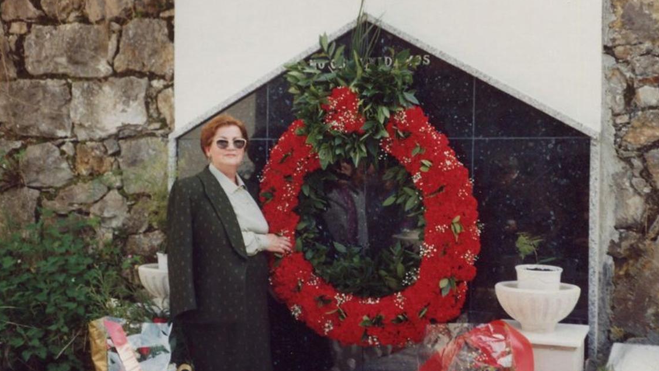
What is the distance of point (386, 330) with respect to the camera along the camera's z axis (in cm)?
408

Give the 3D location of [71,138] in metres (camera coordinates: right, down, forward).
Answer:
(-1.67, -0.31, 5.30)

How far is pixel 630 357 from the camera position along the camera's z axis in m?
3.89

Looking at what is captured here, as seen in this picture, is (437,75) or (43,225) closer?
(437,75)

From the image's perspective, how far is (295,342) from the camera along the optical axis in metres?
4.56

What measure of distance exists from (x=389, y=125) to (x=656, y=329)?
1.69 meters

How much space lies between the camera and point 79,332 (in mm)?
4758

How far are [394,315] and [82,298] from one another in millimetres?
1874

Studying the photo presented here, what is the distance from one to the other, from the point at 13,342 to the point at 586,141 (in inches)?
130

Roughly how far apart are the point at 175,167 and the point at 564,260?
2.32 m

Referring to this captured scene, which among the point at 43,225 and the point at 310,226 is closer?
the point at 310,226

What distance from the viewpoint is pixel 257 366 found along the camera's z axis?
403cm

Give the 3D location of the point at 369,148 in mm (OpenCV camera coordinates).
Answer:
(205, -193, 4247)

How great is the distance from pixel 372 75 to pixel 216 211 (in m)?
1.05

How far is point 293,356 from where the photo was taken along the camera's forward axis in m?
4.56

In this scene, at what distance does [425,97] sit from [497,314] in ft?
3.94

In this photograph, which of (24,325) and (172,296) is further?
(24,325)

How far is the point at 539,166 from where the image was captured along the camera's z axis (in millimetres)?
4195

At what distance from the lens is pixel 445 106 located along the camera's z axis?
4.37m

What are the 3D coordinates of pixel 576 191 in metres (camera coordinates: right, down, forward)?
(1.24, 0.03, 4.13)

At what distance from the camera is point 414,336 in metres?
4.08
